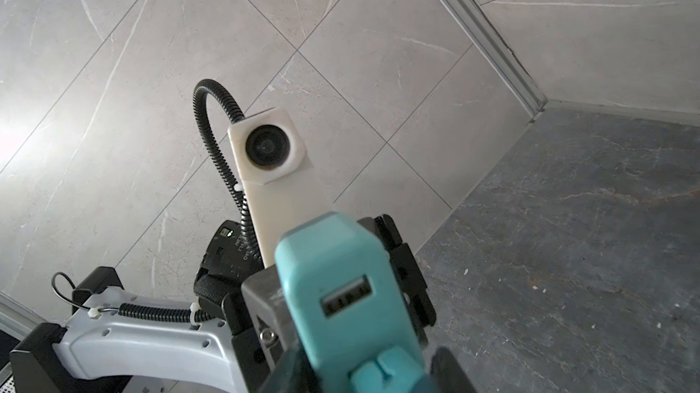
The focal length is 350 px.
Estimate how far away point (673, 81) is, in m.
0.445
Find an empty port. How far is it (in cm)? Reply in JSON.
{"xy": [346, 296], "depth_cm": 8.2}
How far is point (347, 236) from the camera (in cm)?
8.6
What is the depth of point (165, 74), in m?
0.647
